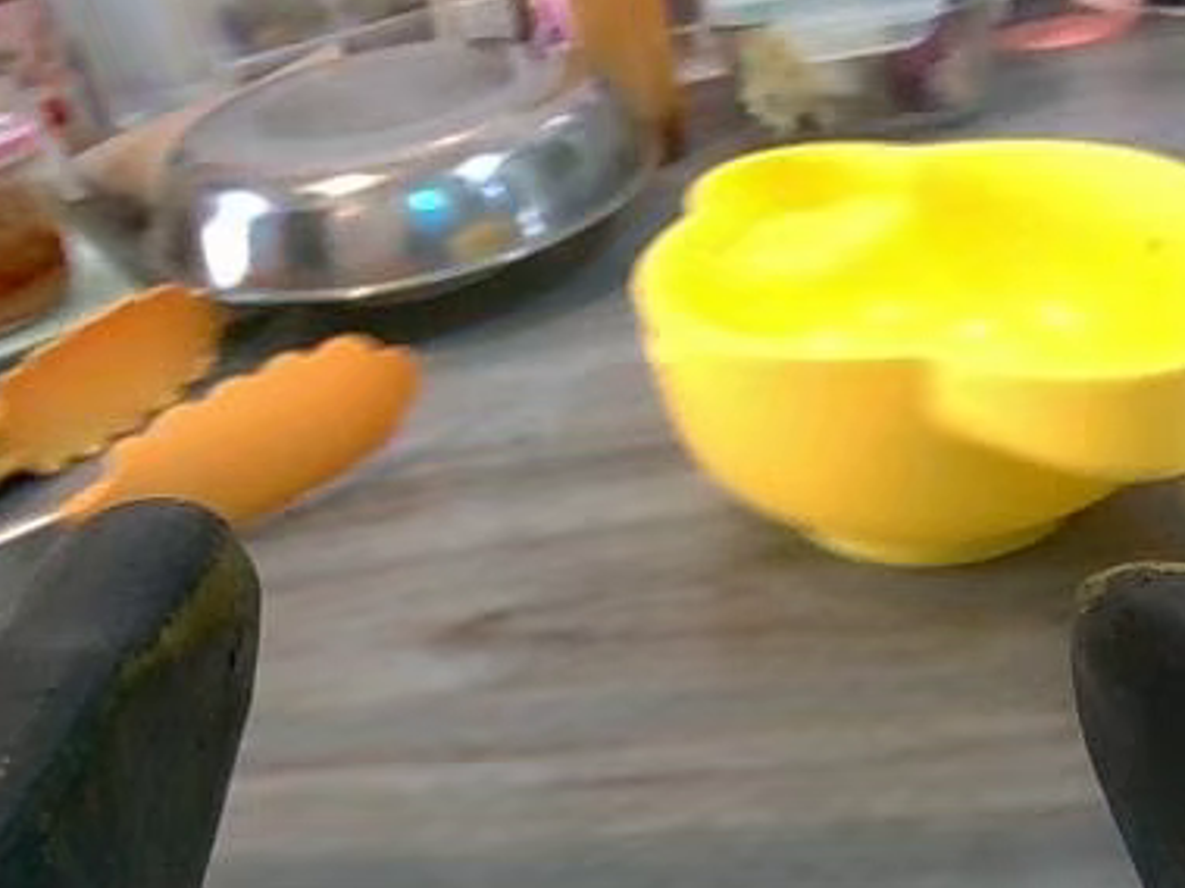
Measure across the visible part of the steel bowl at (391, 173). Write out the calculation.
Real size: about 15.7 cm
Edges: (161, 207), (647, 137)
Size in the image = sqrt((647 - 161)^2 + (207 - 137)^2) = 491 px
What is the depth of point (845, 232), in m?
0.279
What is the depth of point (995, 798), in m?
0.184
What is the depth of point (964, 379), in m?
0.185
